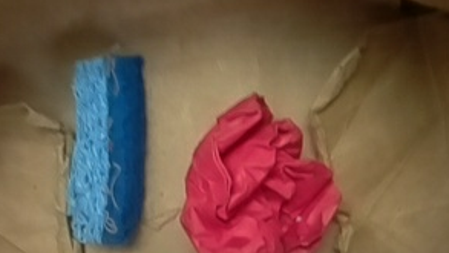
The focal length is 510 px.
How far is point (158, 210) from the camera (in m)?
0.206
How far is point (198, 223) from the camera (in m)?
0.160
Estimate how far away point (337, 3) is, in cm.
20.0
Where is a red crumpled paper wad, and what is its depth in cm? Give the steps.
Pixel: (261, 186)
Opposite edges: (196, 148), (317, 245)
Apparent size = √((317 - 196)² + (245 - 148)²) = 155 px
Physical size ≈ 5.4 cm
Depth = focal length × physical size / apparent size = 510 × 5.4 / 155 = 17.8 cm
